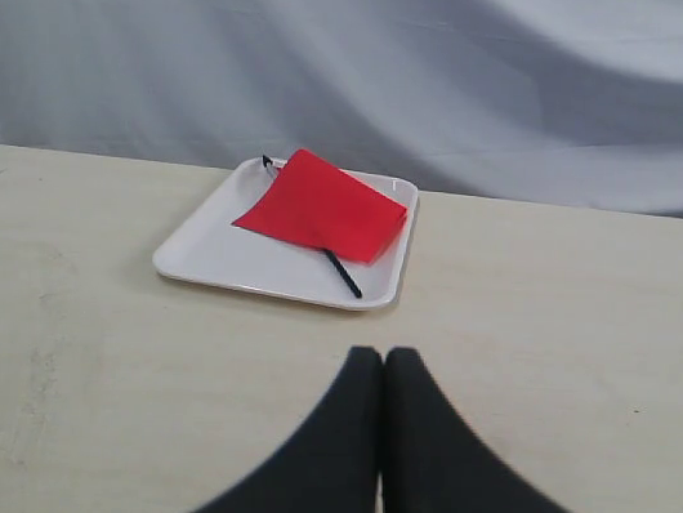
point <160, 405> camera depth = 39.3 cm
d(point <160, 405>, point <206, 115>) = 97.6 cm
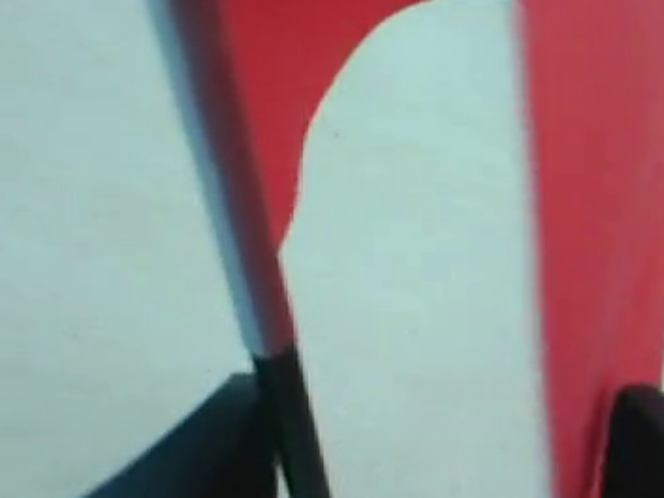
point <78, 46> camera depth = 44.0 cm
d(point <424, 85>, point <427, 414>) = 16.5 cm
